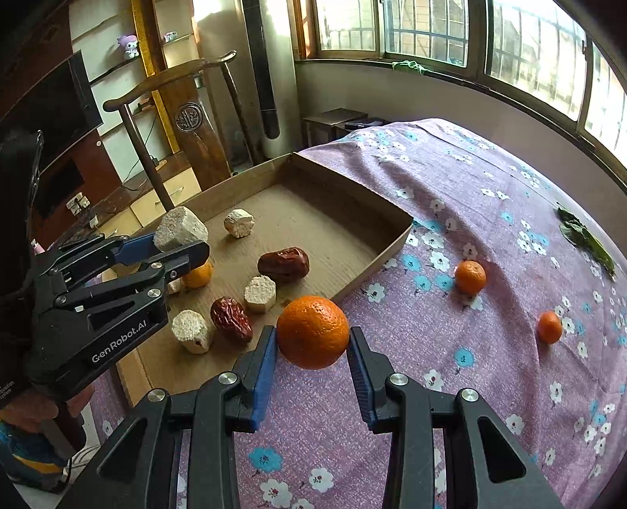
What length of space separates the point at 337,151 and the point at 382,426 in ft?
1.358

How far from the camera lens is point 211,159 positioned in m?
0.725

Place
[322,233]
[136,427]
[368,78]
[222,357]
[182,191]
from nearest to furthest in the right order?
[136,427], [222,357], [322,233], [368,78], [182,191]

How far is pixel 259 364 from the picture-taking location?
0.265ft

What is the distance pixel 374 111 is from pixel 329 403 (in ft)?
5.441

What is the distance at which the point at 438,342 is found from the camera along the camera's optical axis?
0.181m

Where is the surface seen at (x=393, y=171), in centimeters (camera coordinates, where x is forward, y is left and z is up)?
(34.9, -12.5, 13.2)

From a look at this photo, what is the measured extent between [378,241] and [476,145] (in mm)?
458

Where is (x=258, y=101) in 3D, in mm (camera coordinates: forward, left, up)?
(1572, 417, 1194)

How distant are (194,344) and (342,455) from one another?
147 mm

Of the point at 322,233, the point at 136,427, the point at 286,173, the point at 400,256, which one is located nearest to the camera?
the point at 136,427

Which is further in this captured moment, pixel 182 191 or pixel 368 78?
pixel 182 191

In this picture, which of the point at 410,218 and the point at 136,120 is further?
the point at 136,120

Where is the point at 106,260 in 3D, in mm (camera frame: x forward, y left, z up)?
(127, 148, -1)

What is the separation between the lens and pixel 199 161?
696mm

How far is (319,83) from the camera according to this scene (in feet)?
5.000

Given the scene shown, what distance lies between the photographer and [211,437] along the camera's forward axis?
0.045 metres

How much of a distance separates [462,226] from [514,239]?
0.105 metres

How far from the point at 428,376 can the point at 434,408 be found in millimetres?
126

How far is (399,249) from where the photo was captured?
0.250 m

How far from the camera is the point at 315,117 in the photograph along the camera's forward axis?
1.438 m

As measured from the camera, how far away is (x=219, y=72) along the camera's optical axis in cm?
136.2
